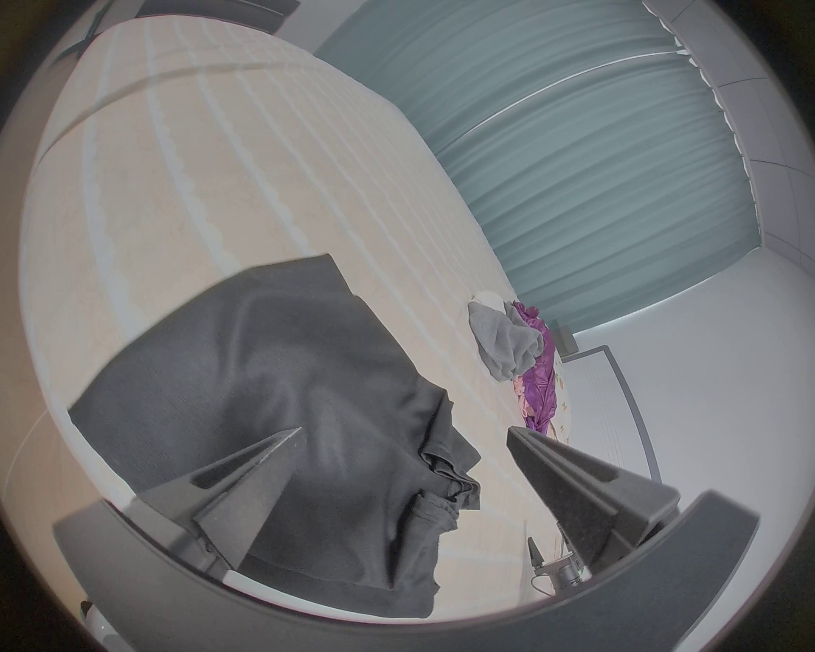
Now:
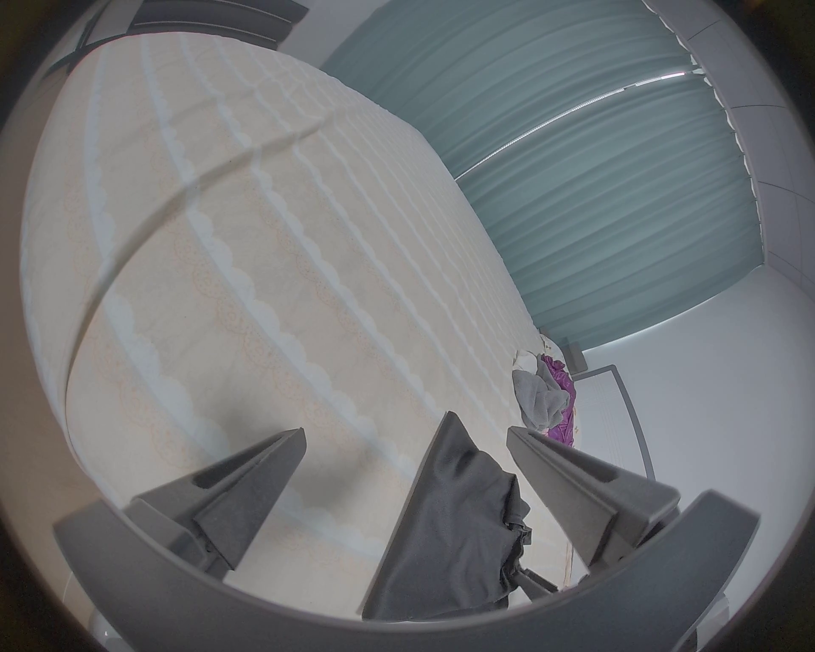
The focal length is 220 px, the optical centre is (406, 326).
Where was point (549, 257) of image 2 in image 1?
[535, 231]
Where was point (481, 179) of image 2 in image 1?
[463, 154]
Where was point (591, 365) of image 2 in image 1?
[582, 347]
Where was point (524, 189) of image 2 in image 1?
[507, 163]
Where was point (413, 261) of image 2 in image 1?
[329, 150]
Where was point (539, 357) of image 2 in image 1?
[508, 303]
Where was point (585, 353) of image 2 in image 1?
[575, 336]
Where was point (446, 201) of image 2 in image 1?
[408, 150]
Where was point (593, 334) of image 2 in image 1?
[584, 316]
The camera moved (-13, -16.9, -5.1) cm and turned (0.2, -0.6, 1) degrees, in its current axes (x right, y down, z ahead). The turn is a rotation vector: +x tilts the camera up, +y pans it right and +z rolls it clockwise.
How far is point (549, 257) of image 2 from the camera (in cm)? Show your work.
Match in image 1: (535, 231)
Lens distortion: too large to triangulate
Depth ≈ 134.2 cm
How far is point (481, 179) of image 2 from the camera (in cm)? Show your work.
Match in image 1: (463, 154)
Lens distortion: too large to triangulate
Depth ≈ 126.2 cm
